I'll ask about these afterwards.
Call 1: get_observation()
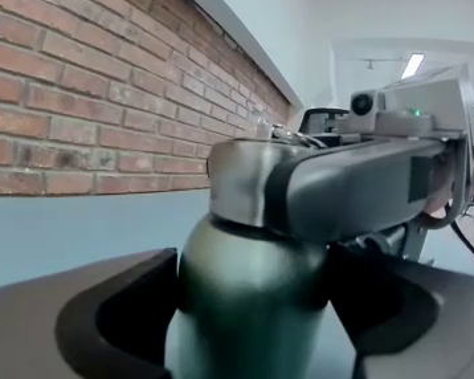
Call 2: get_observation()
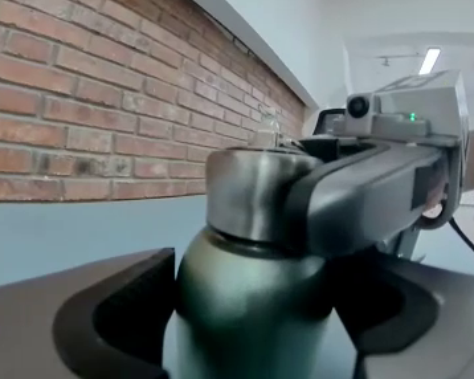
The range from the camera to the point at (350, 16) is 47.9 inches.
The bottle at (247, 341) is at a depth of 3.3 inches.
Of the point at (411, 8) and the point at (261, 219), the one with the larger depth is the point at (411, 8).
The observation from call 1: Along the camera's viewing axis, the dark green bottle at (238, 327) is 3.5 inches out.
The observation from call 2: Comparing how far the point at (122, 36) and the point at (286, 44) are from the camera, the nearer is the point at (122, 36).
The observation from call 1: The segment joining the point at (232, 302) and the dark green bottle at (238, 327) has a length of 0.6 inches.
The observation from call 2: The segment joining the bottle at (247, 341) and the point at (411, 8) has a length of 88.2 inches.
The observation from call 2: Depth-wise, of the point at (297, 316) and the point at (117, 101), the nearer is the point at (297, 316).
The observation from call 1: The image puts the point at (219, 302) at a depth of 3.6 inches.
